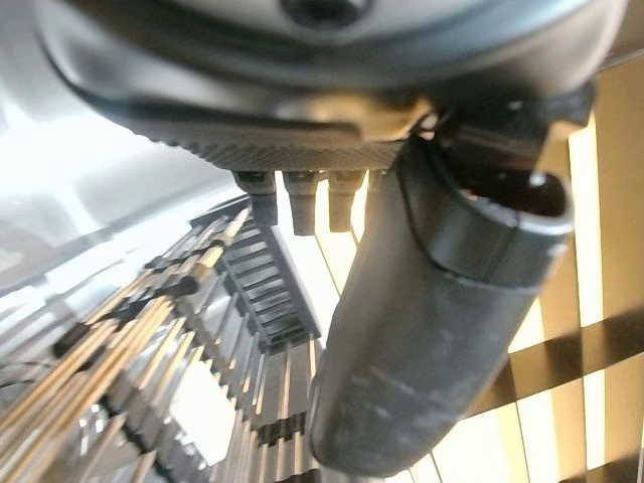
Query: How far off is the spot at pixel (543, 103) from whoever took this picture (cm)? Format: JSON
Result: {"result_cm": 4.9}
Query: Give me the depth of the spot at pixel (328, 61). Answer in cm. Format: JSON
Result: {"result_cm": 4.5}
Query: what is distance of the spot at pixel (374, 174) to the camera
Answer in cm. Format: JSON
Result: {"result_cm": 9.6}
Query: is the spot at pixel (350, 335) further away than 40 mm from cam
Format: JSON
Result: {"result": true}
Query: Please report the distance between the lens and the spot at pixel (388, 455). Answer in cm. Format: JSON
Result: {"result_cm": 7.3}
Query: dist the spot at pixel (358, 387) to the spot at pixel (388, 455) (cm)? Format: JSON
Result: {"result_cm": 2.0}
